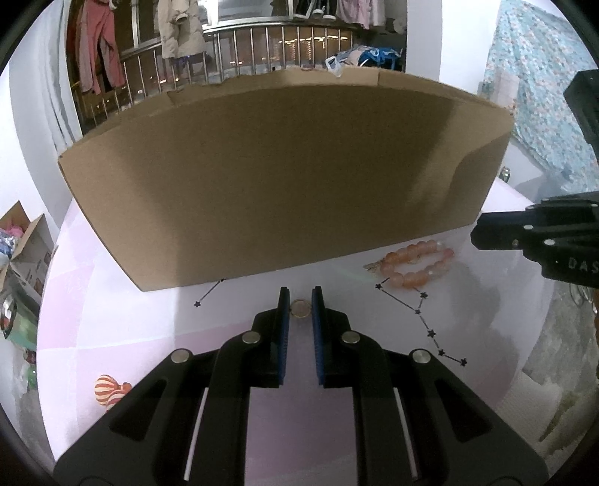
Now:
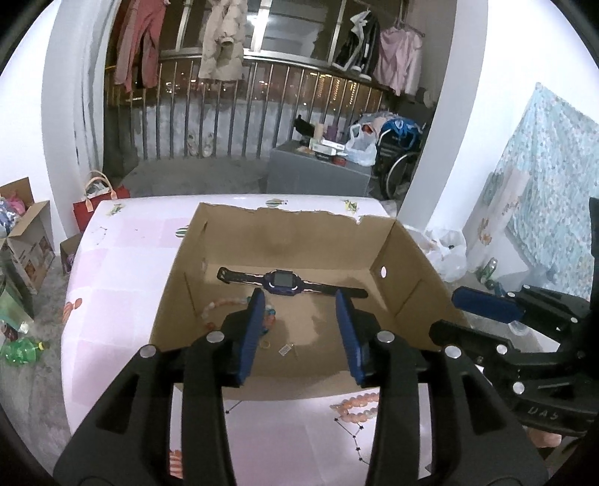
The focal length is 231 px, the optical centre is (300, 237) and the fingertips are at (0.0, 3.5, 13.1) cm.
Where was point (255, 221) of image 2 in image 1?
[227, 101]
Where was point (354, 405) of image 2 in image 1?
[402, 261]
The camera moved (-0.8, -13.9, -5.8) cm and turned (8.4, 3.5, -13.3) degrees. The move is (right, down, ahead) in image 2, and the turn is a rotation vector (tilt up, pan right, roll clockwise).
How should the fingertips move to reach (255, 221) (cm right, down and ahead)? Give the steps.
Same point in image 1: (227, 101)
Lens distortion: too large to triangulate
Depth by eye ≈ 31.3 cm
Right of the camera ≈ -6.2 cm
Down from the camera ≈ -2.3 cm
Offset = (right, down, depth) - fingertips = (-6.2, -2.3, 31.3) - (0.0, 3.5, 13.1) = (-6.2, -5.8, 18.2) cm
Between the fingers? no
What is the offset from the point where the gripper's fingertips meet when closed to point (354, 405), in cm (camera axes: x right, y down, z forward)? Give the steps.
Same point in image 1: (402, 261)
Lens distortion: too large to triangulate
Depth by eye ≈ 20.7 cm
Right of the camera ≈ 6.2 cm
Down from the camera ≈ 19.3 cm
Offset = (right, down, depth) - fingertips = (6.2, 19.3, 20.7) - (0.0, 3.5, 13.1) = (6.2, 15.8, 7.6) cm
Between the fingers? no
